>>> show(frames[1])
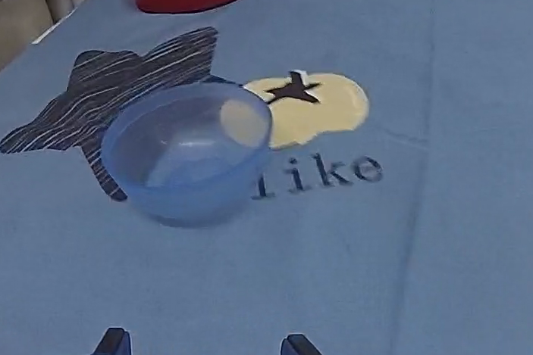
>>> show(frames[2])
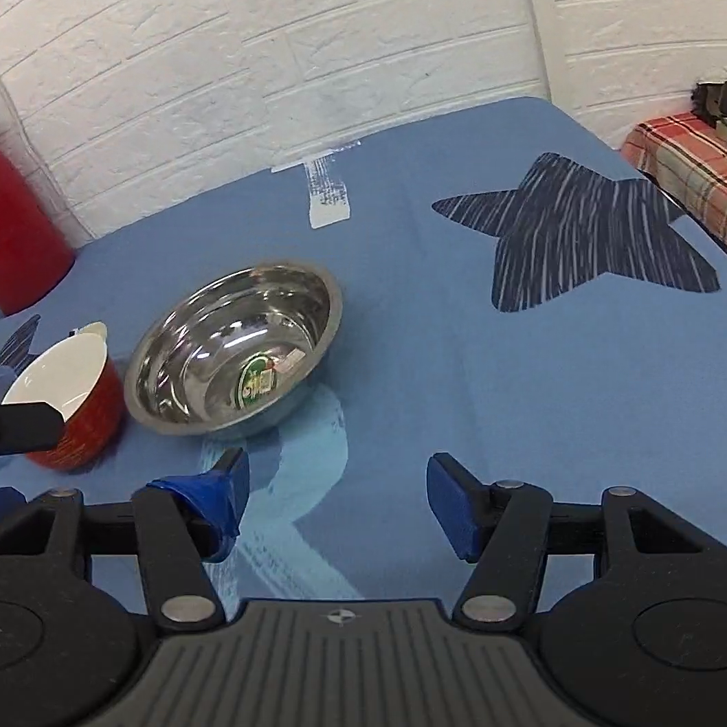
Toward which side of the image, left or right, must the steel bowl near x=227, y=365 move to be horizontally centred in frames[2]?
right
